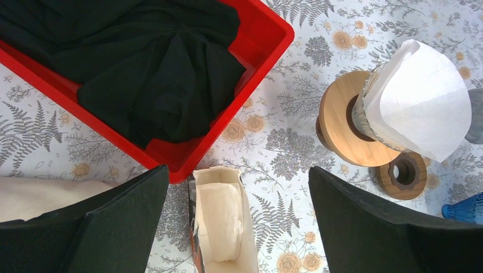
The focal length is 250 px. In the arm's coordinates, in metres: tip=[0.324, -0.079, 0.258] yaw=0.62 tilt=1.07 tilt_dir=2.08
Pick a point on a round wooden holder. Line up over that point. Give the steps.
Round wooden holder: pixel (359, 150)
Spot straight below the gripper: (217, 176)
Offset right in the image ≈ 0.164 m
Offset up in the image ≈ 0.032 m
Image right, in the arm's axes = (cos(yaw), sin(yaw)) = (cos(0.62), sin(0.62)) = (0.814, 0.581)
Image up, in the arm's axes = (-sin(yaw), cos(yaw)) = (-0.581, 0.814)
Move = offset right × image right + offset up × image up = 0.164 × (0.814, 0.581) + 0.032 × (-0.581, 0.814) = (0.115, 0.121) m
Target = tip + move = (0.324, -0.079) + (0.115, 0.121) = (0.439, 0.042) m
Length of the move = √(0.115² + 0.121²) = 0.167 m
Lined up before the move (within 0.02 m)? 0.167 ≥ 0.02, so no
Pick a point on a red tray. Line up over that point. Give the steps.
Red tray: pixel (263, 40)
Spot straight below the gripper: (217, 176)
Offset right in the image ≈ 0.082 m
Offset up in the image ≈ 0.232 m
Image right, in the arm's axes = (cos(yaw), sin(yaw)) = (cos(0.62), sin(0.62)) = (0.814, 0.581)
Image up, in the arm's axes = (-sin(yaw), cos(yaw)) = (-0.581, 0.814)
Move = offset right × image right + offset up × image up = 0.082 × (0.814, 0.581) + 0.232 × (-0.581, 0.814) = (-0.068, 0.236) m
Target = tip + move = (0.324, -0.079) + (-0.068, 0.236) = (0.256, 0.157) m
Length of the move = √((-0.068)² + 0.236²) = 0.246 m
Lined up before the move (within 0.02 m)? 0.246 ≥ 0.02, so no
